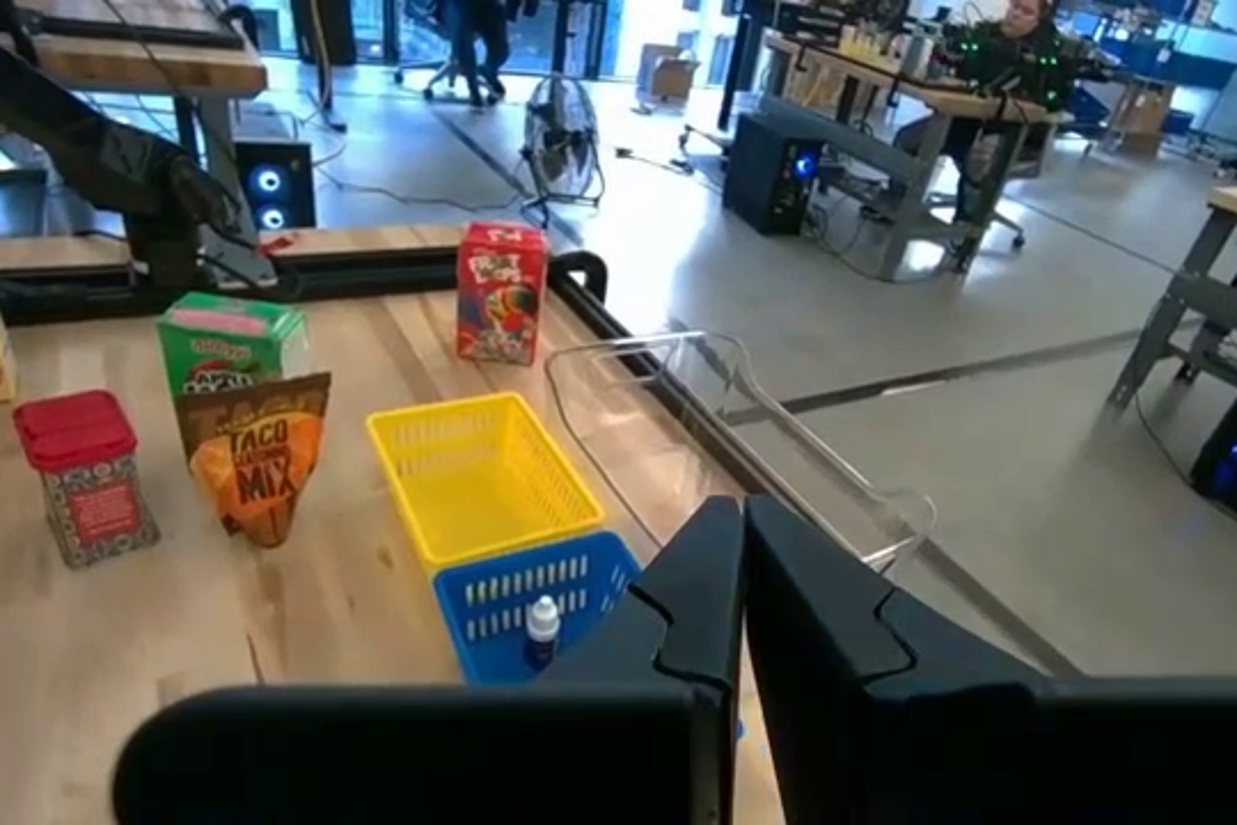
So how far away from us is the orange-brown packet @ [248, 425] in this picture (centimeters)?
Close to 43.3 centimeters.
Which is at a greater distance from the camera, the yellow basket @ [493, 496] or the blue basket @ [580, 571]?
That's the yellow basket.
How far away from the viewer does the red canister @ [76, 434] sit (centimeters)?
Its depth is about 41.0 centimeters.
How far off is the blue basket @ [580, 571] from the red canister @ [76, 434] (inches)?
roughly 11.4 inches
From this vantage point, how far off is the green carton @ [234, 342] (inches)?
Close to 18.1 inches.
